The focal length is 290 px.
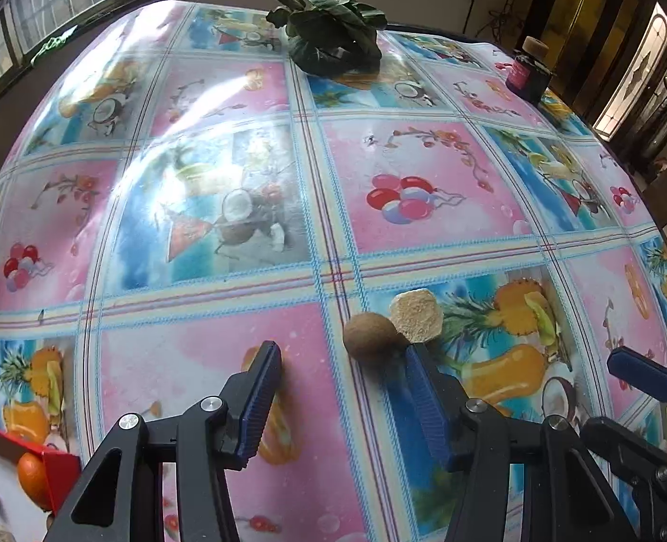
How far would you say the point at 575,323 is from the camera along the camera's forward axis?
0.14 meters

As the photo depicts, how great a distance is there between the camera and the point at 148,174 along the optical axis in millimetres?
177

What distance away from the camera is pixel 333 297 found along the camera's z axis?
14.0 cm

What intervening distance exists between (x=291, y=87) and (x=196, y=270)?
0.648 feet

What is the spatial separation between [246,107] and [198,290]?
0.17 metres

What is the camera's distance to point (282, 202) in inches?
6.50

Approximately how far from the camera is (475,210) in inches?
6.73

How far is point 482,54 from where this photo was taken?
35.8 cm

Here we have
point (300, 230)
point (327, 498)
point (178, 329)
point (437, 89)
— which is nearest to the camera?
point (327, 498)

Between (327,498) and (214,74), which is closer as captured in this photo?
(327,498)

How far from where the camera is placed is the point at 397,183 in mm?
177

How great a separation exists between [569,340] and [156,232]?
0.862ft

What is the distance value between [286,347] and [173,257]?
3.25 inches

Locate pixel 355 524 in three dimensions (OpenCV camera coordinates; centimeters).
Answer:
(0.9, 10.9, 9.0)

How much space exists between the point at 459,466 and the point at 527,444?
22mm

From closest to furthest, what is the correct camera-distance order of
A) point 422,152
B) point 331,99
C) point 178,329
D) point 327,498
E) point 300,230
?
point 327,498, point 178,329, point 300,230, point 422,152, point 331,99

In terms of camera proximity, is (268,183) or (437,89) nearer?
(268,183)

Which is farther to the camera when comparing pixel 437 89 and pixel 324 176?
pixel 437 89

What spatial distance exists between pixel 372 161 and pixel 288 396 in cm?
15.1

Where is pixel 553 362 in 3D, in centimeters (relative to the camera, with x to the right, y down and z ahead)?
(12.7, 5.2, 12.7)

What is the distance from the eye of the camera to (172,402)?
0.367ft

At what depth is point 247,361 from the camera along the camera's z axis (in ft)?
0.41

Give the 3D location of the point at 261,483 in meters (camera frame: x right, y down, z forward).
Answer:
(-0.032, 0.091, 0.098)
